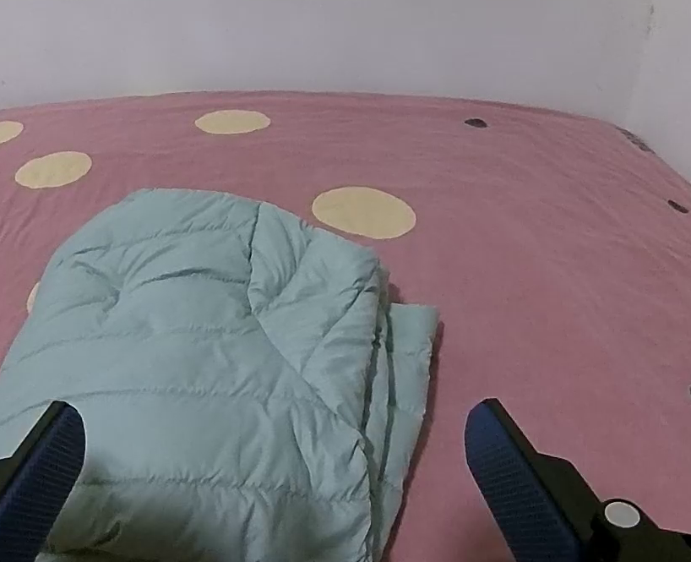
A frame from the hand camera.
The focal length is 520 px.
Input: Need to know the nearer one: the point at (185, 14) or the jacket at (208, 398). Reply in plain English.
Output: That would be the jacket at (208, 398).
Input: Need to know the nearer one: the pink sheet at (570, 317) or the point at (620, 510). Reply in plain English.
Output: That would be the point at (620, 510).
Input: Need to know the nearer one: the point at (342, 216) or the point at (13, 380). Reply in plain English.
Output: That would be the point at (13, 380).
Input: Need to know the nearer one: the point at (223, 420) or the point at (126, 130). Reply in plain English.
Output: That would be the point at (223, 420).
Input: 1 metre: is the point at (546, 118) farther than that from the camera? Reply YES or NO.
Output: NO
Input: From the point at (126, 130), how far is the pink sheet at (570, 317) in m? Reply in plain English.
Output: About 0.620 metres, straight-line.
